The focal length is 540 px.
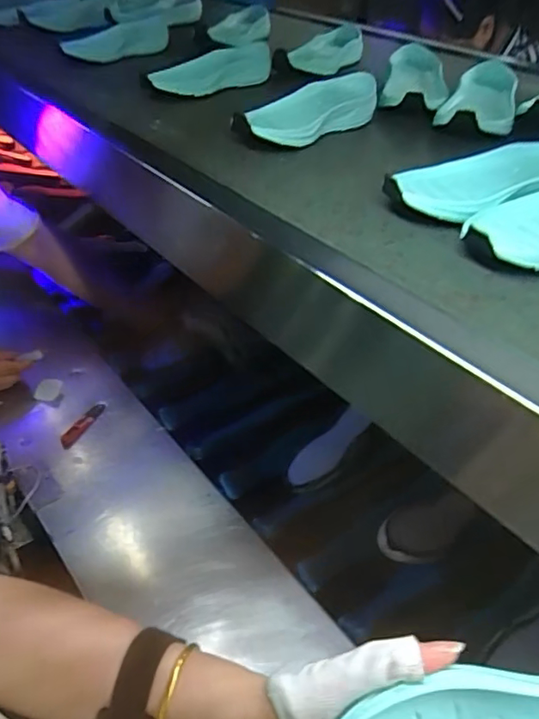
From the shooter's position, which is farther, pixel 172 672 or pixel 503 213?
pixel 503 213

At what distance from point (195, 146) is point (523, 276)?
0.400 meters

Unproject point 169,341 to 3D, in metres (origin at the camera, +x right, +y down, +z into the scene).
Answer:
(-0.186, -0.023, 0.958)

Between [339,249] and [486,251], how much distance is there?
0.374ft

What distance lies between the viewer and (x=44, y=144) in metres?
0.860

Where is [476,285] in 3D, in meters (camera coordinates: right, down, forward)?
(0.158, -0.052, 0.452)

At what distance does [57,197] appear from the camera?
1.434 meters

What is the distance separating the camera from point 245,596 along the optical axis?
639 millimetres

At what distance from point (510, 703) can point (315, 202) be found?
1.438ft

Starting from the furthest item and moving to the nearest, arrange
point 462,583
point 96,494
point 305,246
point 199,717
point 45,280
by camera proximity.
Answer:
point 45,280 → point 96,494 → point 462,583 → point 305,246 → point 199,717

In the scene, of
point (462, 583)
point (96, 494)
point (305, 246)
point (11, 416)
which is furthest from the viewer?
point (11, 416)

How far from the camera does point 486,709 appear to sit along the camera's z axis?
24.7 centimetres

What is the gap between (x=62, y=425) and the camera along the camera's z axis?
841 millimetres

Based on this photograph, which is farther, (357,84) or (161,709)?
(357,84)

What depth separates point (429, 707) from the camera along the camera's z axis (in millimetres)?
248

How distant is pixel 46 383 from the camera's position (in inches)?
34.87

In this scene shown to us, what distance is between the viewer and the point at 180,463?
793 mm

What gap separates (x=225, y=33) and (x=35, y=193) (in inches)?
26.27

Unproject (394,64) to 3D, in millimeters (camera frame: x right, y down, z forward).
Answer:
(176, -428, 897)

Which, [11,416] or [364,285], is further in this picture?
[11,416]

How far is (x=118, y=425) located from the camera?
84.1 cm

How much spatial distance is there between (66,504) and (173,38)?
36.48 inches

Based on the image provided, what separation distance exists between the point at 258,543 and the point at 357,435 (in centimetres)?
25.6
